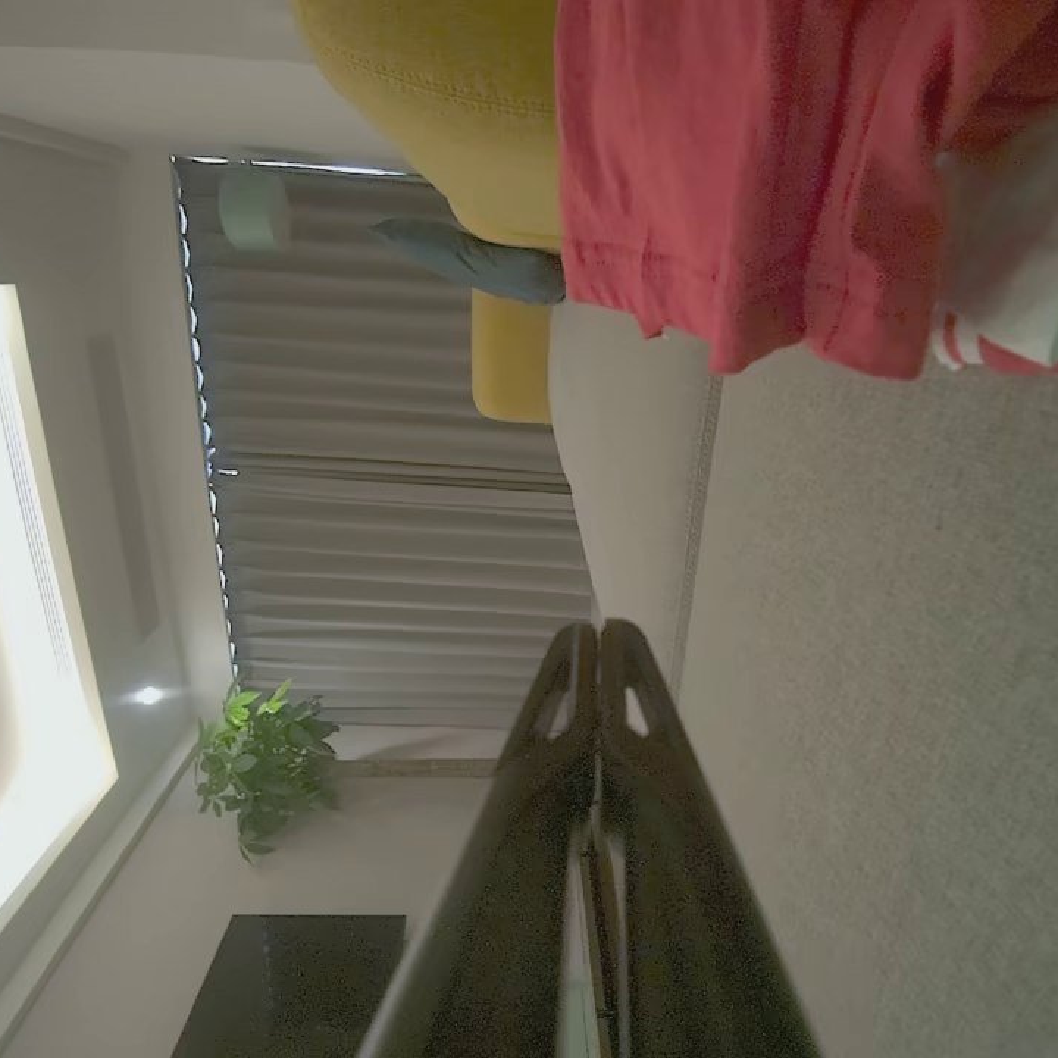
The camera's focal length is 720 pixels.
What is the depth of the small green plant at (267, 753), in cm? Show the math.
Physical span ≈ 77.9 cm
Opposite edges: (267, 691), (267, 851)
Apparent span = 851 - 691 = 160 px
Depth = focal length × physical span / apparent span = 720 × 77.9 / 160 = 350.6 cm
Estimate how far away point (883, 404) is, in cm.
21.7
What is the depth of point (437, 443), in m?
3.879
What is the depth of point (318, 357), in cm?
367.1
